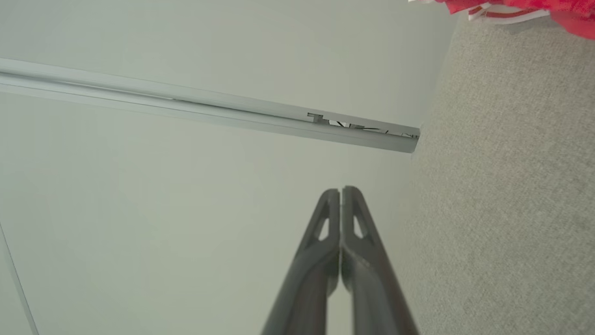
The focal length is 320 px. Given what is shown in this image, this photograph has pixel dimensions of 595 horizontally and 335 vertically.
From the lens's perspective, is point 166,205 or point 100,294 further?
point 100,294

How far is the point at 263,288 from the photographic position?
0.942 metres

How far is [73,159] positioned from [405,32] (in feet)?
2.626

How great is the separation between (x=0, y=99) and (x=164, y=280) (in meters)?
0.577

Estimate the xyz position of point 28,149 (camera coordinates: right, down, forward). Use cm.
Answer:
(-62.2, -4.1, 80.4)

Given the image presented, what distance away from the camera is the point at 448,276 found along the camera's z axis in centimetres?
25.3

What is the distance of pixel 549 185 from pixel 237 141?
663mm

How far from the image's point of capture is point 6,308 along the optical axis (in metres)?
1.030

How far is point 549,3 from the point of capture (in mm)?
115

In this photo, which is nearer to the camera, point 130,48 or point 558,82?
point 558,82

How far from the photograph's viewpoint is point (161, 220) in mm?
865

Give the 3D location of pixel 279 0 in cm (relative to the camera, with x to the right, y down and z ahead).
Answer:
(-3.5, -32.3, 62.4)

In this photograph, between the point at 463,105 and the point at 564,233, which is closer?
the point at 564,233

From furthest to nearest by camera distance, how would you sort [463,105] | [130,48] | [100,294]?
[100,294]
[130,48]
[463,105]

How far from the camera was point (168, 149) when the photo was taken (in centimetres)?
77.9

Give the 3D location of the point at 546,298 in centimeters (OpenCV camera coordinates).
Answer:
(12.9, 6.8, 15.1)

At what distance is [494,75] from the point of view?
0.769 ft

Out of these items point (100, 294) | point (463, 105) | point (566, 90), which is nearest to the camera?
point (566, 90)

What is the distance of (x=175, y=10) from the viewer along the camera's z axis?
0.649 m

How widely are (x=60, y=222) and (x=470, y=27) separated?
101.5 centimetres

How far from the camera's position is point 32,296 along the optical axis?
1009 mm

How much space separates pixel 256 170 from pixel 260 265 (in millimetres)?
291

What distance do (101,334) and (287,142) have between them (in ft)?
2.904
